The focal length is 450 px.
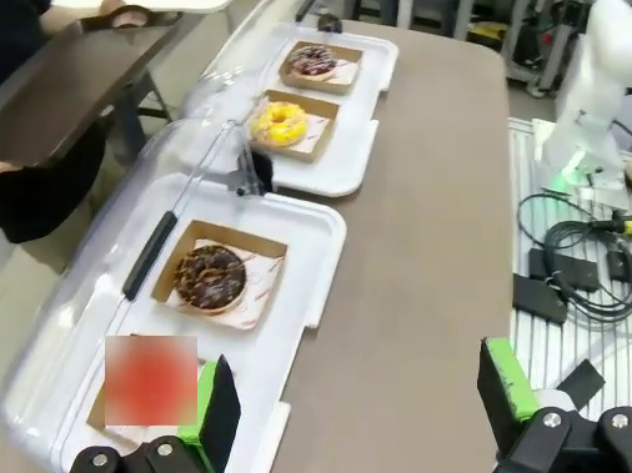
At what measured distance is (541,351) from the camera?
26.68 inches

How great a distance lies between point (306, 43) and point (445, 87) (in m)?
0.294

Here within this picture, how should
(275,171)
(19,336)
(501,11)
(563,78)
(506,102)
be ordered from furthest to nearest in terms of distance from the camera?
(501,11)
(563,78)
(19,336)
(506,102)
(275,171)

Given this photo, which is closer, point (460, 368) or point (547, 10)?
point (460, 368)

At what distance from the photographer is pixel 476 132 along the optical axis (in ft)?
2.519

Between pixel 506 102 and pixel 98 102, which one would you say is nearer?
pixel 98 102

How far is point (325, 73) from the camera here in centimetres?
81.3

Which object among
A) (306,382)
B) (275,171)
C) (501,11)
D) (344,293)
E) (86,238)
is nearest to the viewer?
(86,238)

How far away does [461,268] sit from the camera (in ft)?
1.983

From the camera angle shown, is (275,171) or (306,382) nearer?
(306,382)

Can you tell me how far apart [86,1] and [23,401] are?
1.281 metres

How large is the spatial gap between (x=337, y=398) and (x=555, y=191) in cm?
67.5

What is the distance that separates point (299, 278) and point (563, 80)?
2.367 m

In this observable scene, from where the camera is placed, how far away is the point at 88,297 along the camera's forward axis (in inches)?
14.83

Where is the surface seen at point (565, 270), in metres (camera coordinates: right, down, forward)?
(0.458, 0.064, 0.748)

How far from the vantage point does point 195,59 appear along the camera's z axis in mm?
2308

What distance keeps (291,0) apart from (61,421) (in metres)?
0.665

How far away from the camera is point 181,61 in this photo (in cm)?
230.6

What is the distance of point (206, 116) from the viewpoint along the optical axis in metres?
0.509

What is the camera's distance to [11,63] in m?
0.616

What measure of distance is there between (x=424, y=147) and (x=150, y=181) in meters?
0.465

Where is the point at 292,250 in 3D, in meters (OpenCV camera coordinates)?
(-0.031, 0.018, 0.605)

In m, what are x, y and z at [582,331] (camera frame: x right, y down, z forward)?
(0.469, 0.169, 0.693)
